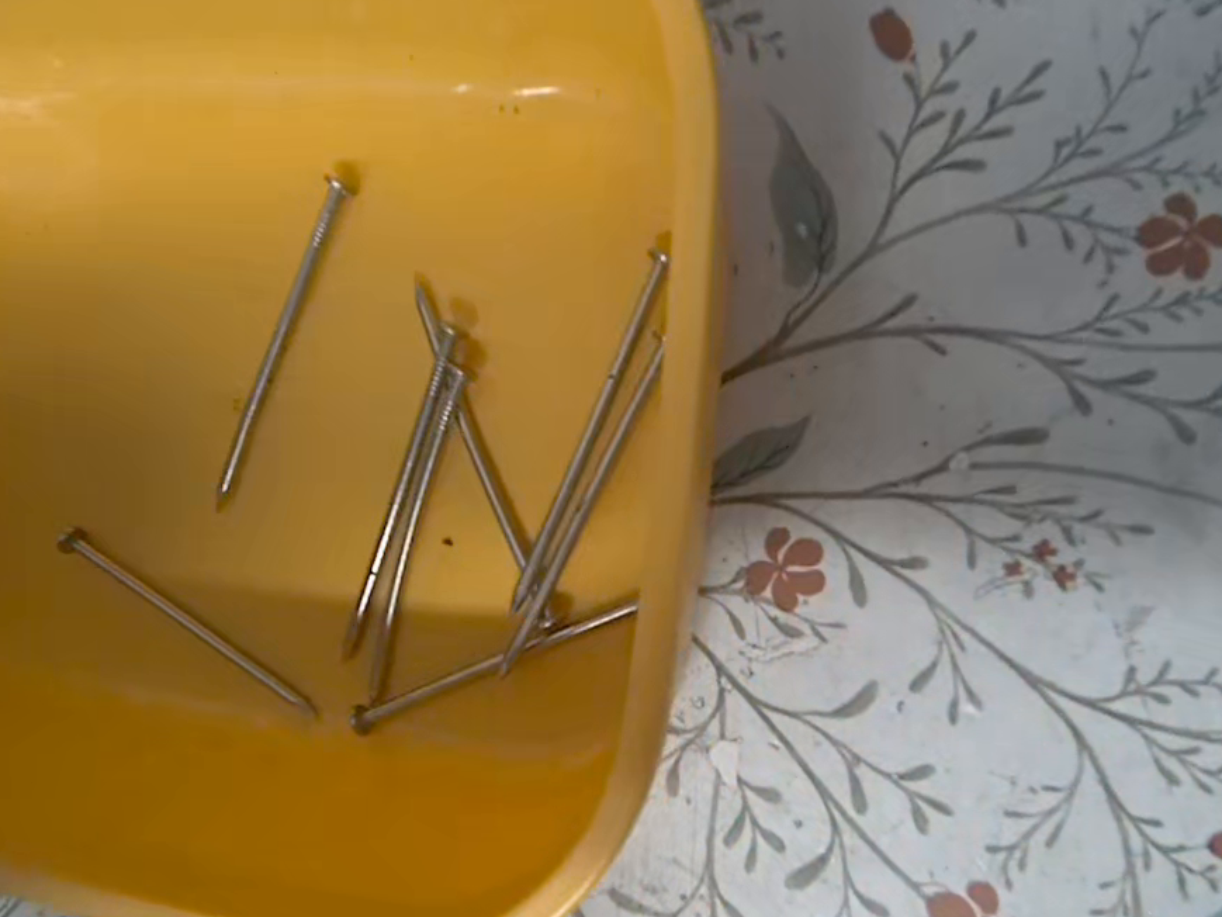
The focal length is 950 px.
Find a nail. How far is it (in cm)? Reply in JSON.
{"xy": [76, 544], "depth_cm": 23.0}
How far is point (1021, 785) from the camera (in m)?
0.184
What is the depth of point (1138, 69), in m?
0.171
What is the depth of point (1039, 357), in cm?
17.8
